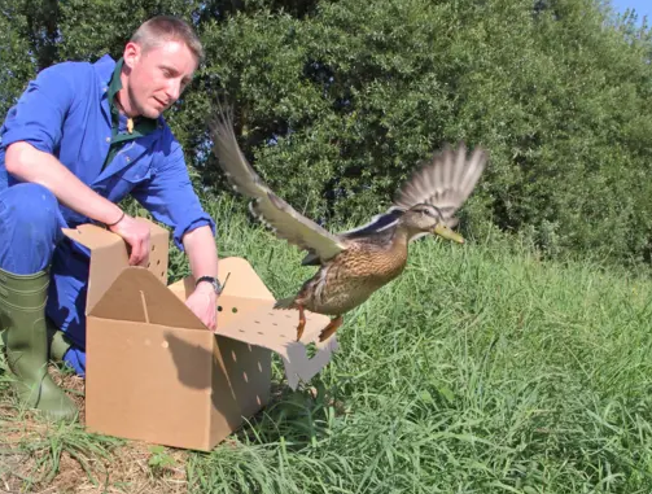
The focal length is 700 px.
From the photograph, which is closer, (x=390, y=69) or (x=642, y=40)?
(x=390, y=69)

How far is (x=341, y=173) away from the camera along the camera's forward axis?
6771mm

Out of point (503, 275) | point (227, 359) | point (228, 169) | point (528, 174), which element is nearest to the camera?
point (228, 169)

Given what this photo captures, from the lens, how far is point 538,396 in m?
3.01

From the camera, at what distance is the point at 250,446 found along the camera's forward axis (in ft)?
8.33

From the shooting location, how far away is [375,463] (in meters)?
2.34

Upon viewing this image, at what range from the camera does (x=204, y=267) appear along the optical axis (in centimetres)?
293

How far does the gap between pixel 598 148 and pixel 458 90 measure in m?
5.88

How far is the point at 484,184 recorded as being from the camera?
7722 mm

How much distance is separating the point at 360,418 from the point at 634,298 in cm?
310

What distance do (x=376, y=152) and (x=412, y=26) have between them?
1.20m

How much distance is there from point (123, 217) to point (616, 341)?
2655mm

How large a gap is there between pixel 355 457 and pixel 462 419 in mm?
474

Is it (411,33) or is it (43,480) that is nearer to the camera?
(43,480)

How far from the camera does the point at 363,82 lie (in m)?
6.63

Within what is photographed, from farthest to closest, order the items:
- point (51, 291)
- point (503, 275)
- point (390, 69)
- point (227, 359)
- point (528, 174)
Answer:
1. point (528, 174)
2. point (390, 69)
3. point (503, 275)
4. point (51, 291)
5. point (227, 359)

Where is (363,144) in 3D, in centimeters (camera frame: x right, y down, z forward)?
(36, -99, 676)

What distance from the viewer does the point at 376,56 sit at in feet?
21.0

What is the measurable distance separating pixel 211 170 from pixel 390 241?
4.86 meters

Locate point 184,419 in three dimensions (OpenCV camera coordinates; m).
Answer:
(-0.49, 0.60, 2.43)

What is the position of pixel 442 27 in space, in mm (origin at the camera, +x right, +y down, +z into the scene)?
(1118, -2102, 6746)

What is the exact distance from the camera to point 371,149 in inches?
266

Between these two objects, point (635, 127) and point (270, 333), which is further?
point (635, 127)
